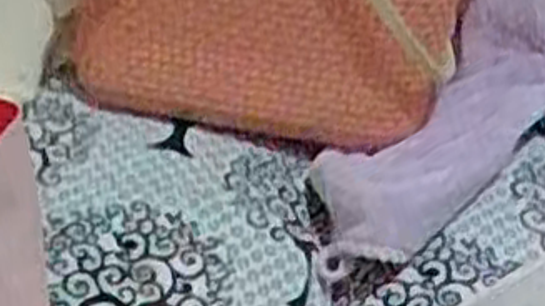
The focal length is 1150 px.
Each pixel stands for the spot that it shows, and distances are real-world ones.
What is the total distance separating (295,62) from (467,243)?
6.37 inches

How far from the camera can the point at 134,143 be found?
75.4cm

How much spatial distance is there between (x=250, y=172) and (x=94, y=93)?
12.8 cm

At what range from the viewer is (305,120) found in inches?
30.08

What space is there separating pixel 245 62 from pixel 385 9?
0.107 metres

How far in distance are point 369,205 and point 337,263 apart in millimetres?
42

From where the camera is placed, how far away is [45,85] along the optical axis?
2.628 feet

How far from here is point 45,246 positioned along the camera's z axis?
2.254ft

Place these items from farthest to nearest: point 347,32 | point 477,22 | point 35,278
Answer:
1. point 477,22
2. point 347,32
3. point 35,278

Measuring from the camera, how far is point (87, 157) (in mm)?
737

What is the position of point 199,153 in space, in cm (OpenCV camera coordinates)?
(-4.8, 0.1, 76.1)

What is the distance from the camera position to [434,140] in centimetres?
76.4

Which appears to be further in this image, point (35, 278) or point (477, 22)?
point (477, 22)

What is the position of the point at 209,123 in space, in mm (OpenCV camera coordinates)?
(-43, -20, 778)

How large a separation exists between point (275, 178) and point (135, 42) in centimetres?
13.0

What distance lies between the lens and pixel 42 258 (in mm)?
682

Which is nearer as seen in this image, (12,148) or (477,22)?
(12,148)

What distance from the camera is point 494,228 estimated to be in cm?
73.4

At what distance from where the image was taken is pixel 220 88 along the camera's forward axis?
0.762m

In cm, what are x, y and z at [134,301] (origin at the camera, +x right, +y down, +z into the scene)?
(-8.1, 8.7, 67.8)

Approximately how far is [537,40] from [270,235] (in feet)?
0.826

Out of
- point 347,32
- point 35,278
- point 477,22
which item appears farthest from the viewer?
point 477,22
